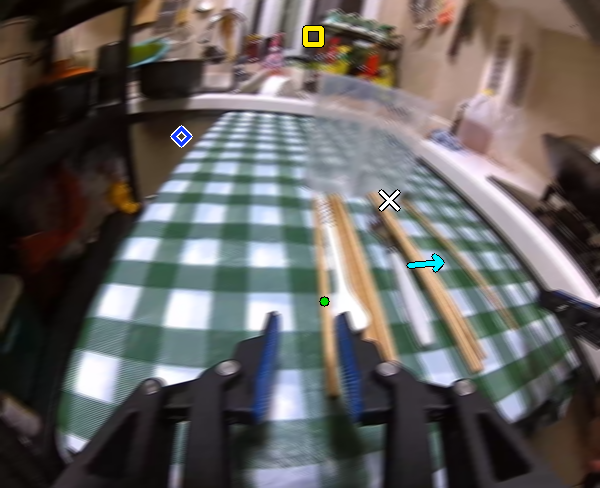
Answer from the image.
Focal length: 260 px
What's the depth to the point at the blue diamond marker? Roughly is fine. about 69 cm
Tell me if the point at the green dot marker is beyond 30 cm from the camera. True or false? false
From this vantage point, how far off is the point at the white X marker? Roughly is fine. about 34 cm
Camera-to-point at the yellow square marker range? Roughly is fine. about 101 cm
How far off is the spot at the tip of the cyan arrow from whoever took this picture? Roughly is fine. about 25 cm
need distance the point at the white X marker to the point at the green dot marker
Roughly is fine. about 22 cm
